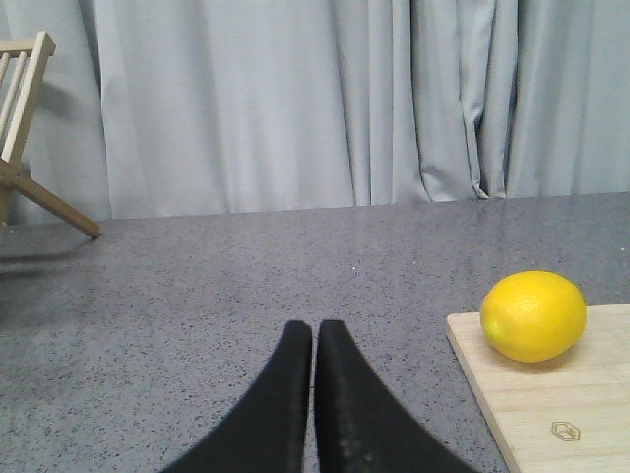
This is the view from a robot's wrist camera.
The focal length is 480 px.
hand lateral shift for the lemon - right 16.1 cm
end effector to the lemon axial - 20.6 cm
